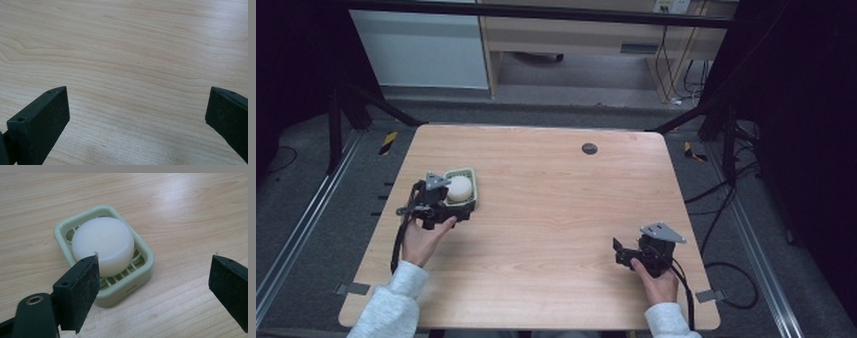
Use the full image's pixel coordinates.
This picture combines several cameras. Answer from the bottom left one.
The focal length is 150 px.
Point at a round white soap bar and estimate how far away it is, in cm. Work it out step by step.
Pixel: (103, 245)
Opposite edges: (79, 227), (131, 262)
Size in the image = √((131 - 79)² + (262 - 227)²) = 63 px
Real size ≈ 6.7 cm
Distance = focal length · real size / size in the image = 150 · 6.7 / 63 = 16.0 cm
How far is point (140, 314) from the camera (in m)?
0.165
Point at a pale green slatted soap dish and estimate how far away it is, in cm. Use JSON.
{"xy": [146, 266], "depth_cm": 16.1}
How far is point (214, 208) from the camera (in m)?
0.258
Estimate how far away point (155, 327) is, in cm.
15.9
